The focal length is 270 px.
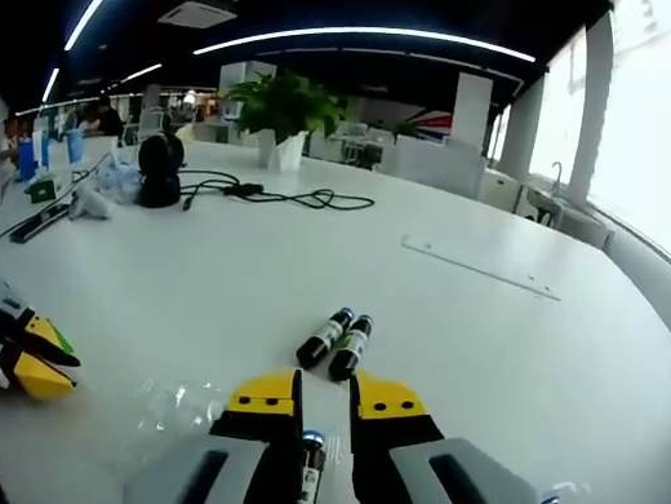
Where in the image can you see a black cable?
[279, 195]

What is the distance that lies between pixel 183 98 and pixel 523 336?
690.6 centimetres

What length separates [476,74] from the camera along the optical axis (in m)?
4.18

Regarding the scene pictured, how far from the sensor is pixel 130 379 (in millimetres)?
145

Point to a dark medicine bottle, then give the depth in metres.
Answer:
(309,477), 0.106 metres

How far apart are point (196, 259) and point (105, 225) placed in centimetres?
22.5

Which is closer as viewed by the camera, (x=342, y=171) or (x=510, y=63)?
(x=342, y=171)

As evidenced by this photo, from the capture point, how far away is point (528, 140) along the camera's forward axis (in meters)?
3.50

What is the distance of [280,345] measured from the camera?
21.6 cm

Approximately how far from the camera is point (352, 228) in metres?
0.47

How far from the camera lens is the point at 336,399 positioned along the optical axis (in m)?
0.18

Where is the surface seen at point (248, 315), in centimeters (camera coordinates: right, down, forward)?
(-8.1, 6.0, 24.0)

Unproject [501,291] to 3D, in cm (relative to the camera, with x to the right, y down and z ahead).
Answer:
(24.2, 5.9, 34.5)

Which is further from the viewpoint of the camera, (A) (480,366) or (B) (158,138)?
(B) (158,138)

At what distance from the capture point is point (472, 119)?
4.48 m

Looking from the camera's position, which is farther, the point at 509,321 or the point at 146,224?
the point at 146,224

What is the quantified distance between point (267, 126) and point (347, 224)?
440mm

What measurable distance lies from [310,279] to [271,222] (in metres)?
0.17

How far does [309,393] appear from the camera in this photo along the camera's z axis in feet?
0.58

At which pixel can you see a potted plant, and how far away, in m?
(283, 111), 0.682 m
